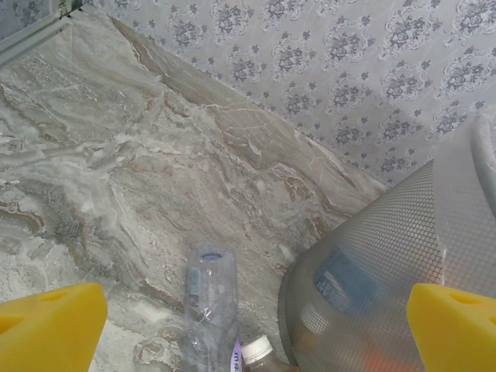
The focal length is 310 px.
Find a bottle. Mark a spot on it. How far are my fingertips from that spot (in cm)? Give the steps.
Where the fingertips would meet: pixel (256, 300), depth ≈ 9.3 cm
Bottle: pixel (212, 344), depth ≈ 32.4 cm
Forward = object depth − fingertip depth = 32.4 − 9.3 = 23.1 cm
Right of the fingertips ≈ -4.3 cm
Down from the fingertips ≈ 13.4 cm
Total distance = √(forward² + right² + down²) = √(23.1² + (-4.3)² + 13.4²) = 27.0 cm
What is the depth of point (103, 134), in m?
0.389
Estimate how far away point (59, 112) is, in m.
0.376
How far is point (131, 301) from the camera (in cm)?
30.9
